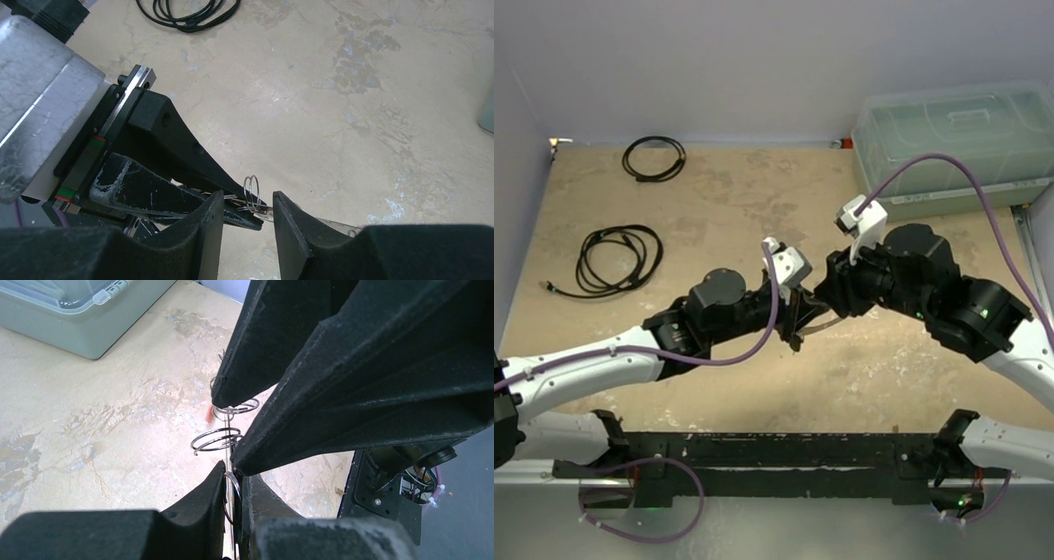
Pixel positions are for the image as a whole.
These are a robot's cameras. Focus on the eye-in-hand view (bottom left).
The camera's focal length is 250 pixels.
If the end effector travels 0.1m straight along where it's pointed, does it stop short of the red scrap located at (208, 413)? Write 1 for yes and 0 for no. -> 1
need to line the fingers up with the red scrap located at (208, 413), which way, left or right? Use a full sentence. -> The lateral correction needed for the red scrap located at (208, 413) is to the left.
